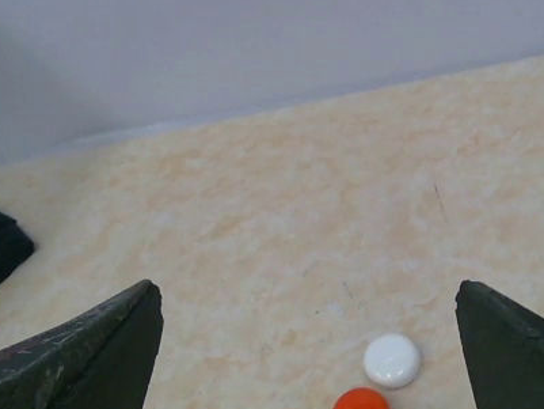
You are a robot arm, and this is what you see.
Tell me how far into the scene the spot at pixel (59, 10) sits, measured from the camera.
0.822 m.
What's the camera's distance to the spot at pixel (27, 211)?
Roughly 0.896 m from the viewpoint.
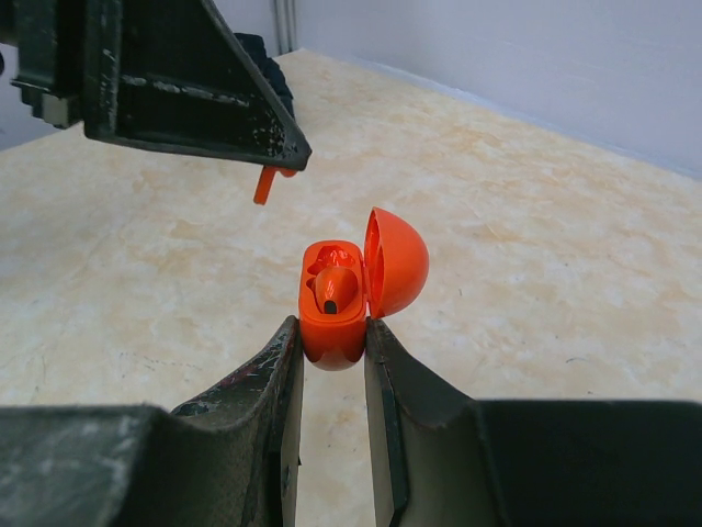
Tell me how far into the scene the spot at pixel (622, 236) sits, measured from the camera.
0.427 m.
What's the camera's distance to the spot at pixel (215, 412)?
Roughly 0.072 m from the viewpoint.
